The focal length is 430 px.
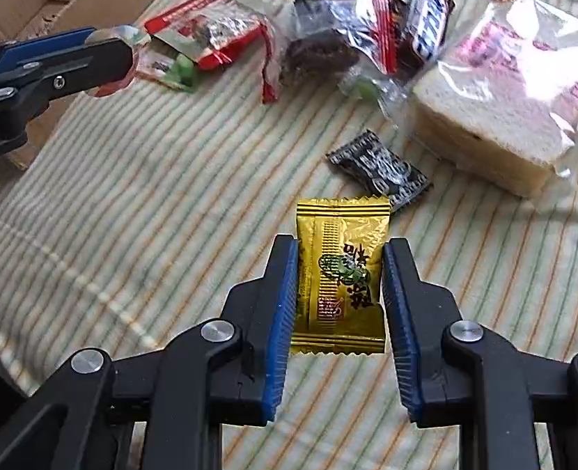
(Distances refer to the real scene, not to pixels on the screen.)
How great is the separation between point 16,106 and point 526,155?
7.62 inches

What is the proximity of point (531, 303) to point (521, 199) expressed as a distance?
0.175ft

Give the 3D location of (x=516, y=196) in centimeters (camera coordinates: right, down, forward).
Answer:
(11.1, -1.5, 18.8)

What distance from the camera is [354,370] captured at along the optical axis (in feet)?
0.574

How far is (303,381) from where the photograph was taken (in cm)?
17.7

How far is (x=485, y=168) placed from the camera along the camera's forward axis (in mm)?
183

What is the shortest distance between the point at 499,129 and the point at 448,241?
0.185 feet

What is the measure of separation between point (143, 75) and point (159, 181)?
9.2 cm

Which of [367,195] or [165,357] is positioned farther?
[367,195]

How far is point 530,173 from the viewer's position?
16.7cm

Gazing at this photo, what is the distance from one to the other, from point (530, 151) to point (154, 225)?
187 millimetres

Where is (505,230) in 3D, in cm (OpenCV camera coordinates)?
(10.1, 0.1, 18.4)

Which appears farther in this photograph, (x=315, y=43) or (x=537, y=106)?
(x=315, y=43)

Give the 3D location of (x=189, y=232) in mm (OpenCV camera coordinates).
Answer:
(-51, 0, 216)

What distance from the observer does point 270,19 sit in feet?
0.809

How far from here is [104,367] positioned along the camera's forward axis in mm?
73

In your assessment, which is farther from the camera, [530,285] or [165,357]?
[530,285]

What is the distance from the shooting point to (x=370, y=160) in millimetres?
203

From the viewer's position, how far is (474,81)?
18.2 cm

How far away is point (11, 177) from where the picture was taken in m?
0.260

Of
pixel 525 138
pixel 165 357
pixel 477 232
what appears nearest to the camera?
pixel 165 357

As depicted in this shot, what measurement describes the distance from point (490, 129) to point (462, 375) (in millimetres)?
135

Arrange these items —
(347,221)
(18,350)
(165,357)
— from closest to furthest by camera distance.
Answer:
(165,357) < (347,221) < (18,350)
